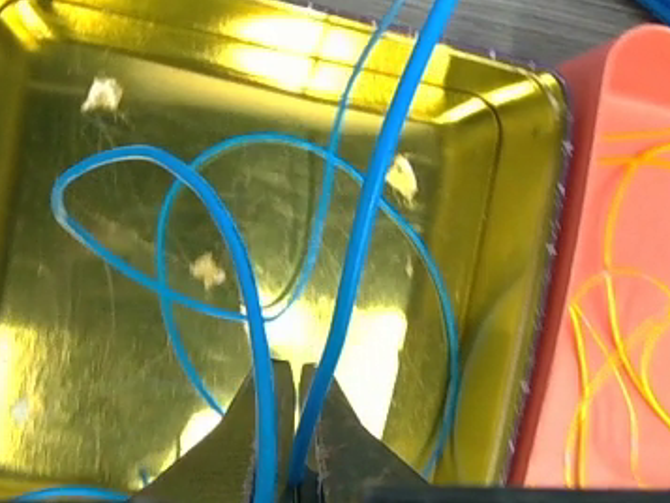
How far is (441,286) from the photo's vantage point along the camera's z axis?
0.842 ft

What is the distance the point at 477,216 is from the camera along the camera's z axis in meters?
0.258

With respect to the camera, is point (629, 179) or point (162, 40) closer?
point (162, 40)

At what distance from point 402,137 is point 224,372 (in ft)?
0.324

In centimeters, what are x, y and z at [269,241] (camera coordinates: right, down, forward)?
(-2.2, -0.3, 24.4)

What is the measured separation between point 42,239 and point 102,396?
0.177 feet

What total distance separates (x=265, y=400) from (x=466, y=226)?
15.9 cm

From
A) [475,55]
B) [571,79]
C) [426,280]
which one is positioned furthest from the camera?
[426,280]

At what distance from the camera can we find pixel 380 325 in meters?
0.253

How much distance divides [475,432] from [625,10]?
16.2cm

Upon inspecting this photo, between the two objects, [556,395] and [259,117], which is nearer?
[259,117]

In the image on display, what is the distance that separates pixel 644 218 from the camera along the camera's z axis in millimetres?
278

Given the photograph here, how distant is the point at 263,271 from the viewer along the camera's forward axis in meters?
0.244

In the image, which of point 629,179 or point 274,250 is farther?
point 629,179

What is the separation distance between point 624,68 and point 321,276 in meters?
0.119

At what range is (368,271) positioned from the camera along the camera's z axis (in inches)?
9.90

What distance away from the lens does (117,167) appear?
23.3 cm

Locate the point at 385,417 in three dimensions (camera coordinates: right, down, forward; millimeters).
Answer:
(17, 58, 253)

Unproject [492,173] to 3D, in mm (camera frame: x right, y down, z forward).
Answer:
(53, -26, 254)

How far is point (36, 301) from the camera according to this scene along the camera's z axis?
0.229 metres

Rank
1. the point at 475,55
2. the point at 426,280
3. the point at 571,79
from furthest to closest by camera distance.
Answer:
the point at 426,280 > the point at 571,79 > the point at 475,55

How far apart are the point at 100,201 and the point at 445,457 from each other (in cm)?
14.3

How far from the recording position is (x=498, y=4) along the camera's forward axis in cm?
26.4
